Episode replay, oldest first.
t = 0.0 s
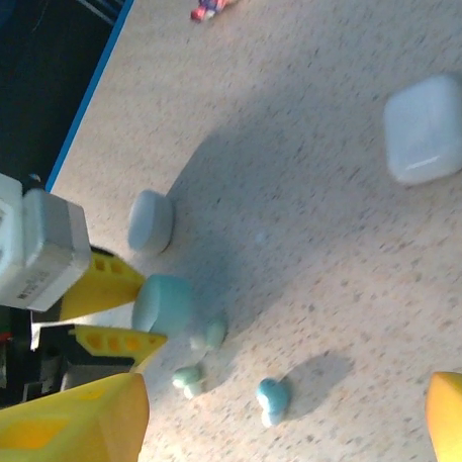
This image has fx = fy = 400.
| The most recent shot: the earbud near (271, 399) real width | 1.9 centimetres |
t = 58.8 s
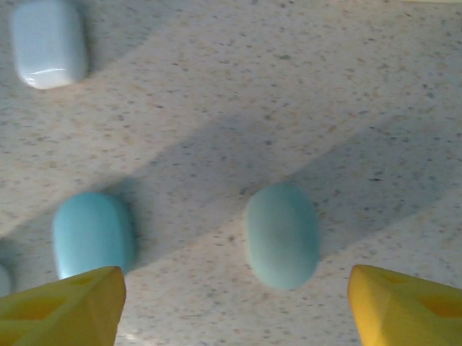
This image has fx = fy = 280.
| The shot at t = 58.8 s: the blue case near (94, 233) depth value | 16.0 centimetres |
